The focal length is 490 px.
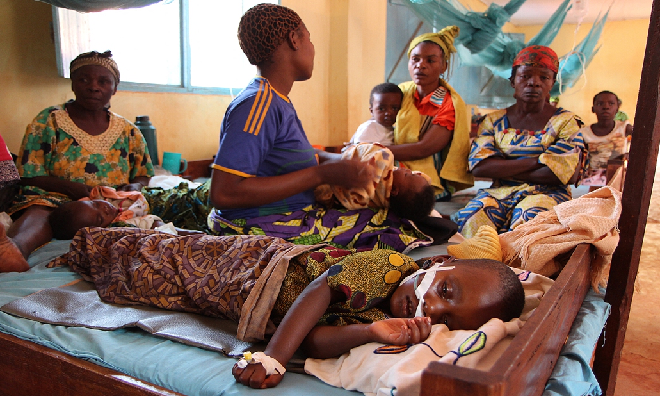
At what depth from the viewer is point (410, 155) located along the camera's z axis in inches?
113

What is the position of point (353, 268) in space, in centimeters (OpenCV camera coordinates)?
(6, 18, 124)

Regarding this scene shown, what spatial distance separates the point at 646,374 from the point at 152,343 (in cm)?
233

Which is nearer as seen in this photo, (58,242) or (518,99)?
(58,242)

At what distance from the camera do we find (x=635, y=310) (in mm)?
3126

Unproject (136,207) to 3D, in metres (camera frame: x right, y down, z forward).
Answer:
(-0.94, 0.05, 2.33)

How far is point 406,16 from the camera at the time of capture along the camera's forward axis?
607 centimetres

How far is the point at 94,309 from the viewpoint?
1477mm

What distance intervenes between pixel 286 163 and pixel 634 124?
115 cm

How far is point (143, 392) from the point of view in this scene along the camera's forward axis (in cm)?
107

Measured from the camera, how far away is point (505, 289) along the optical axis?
45.0 inches

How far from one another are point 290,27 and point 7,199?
1633 mm

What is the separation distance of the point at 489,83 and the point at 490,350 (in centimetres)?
818

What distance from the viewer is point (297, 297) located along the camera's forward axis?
128 cm

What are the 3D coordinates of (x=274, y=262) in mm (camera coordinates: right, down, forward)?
(-154, 179, 1349)

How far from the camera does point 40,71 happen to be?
275 centimetres

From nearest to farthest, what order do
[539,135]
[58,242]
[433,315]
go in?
1. [433,315]
2. [58,242]
3. [539,135]

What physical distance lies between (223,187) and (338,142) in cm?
393

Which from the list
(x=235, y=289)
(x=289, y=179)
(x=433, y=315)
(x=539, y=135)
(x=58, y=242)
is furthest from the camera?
(x=539, y=135)

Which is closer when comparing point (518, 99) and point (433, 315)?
point (433, 315)

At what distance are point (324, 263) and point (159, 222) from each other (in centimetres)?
126

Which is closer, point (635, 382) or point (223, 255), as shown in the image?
point (223, 255)

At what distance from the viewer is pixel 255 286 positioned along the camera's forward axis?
1.30 m
